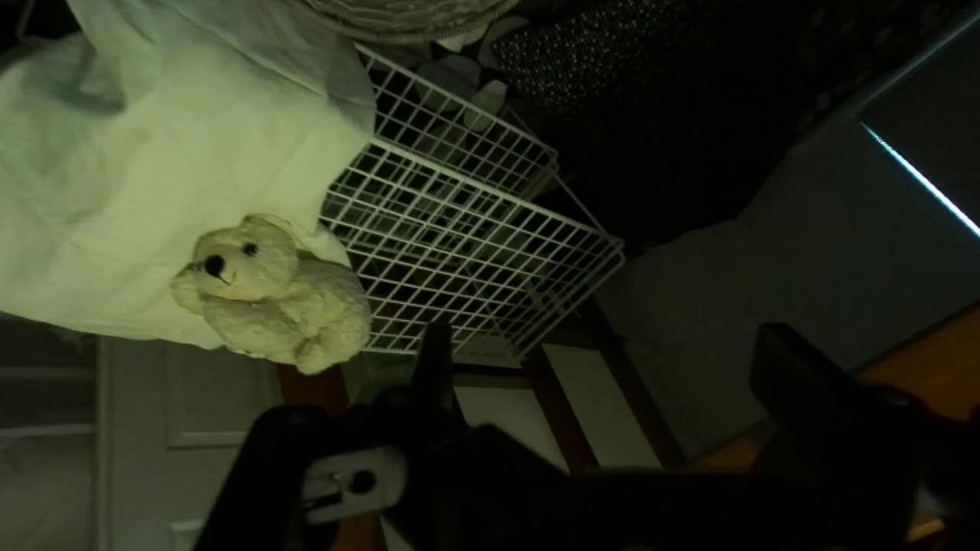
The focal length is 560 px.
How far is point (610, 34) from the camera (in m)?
0.782
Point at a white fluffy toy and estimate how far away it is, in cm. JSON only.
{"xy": [280, 301], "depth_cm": 43.5}
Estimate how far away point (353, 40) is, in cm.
47.5
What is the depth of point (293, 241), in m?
0.443
